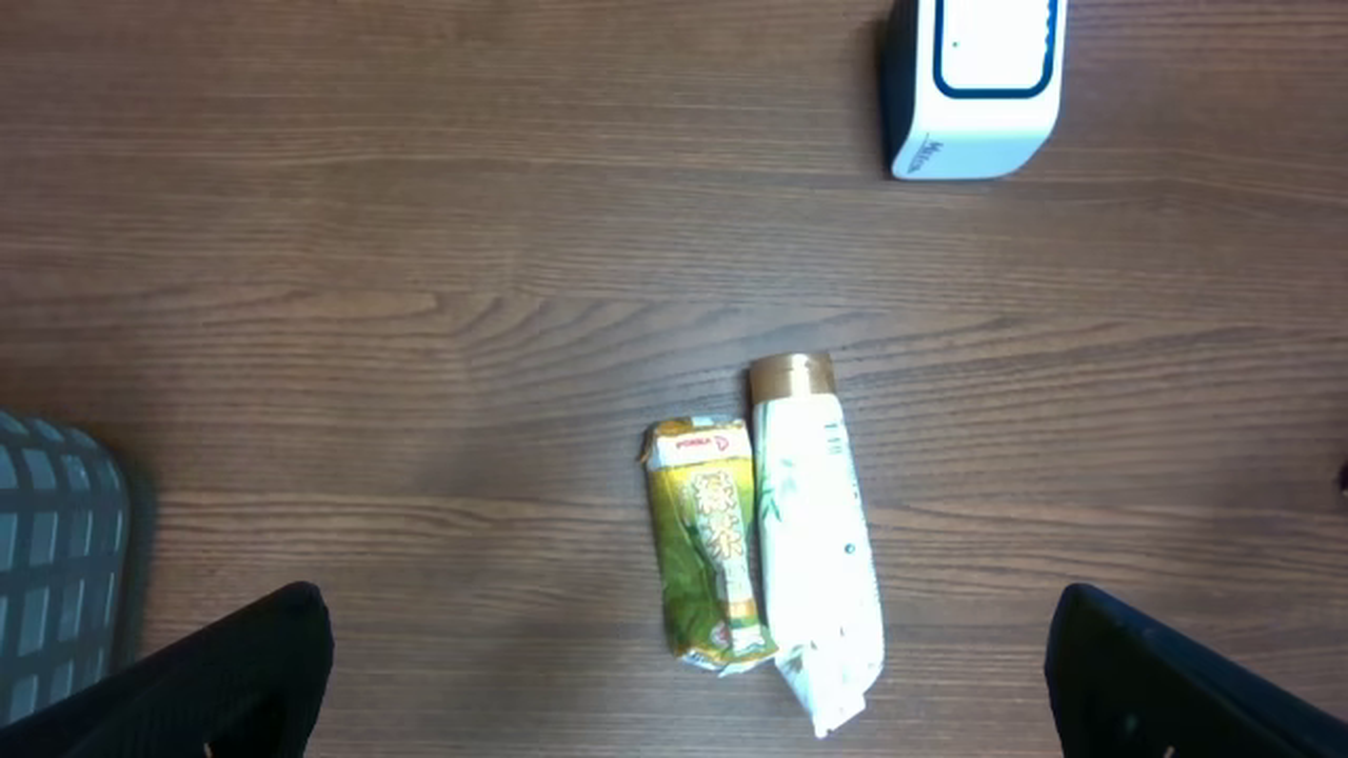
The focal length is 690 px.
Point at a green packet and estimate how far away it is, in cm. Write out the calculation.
Location: (700, 451)
Edges: (692, 417), (724, 672)
Size in the image = √((724 − 692)² + (672 − 417)²) = 257 px
Actual size ≈ 13.6 cm
Distance = focal length × actual size ÷ size in the image = 690 × 13.6 ÷ 257 = 36.5 cm
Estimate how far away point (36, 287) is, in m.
0.400
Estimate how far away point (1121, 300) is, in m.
0.450
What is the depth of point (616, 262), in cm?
42.8
